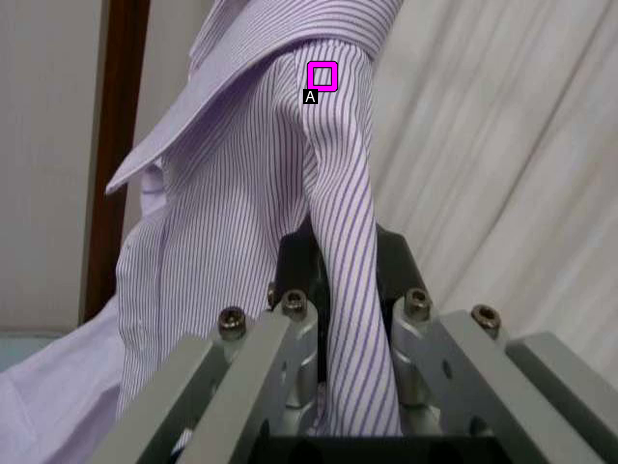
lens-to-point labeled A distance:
115 millimeters
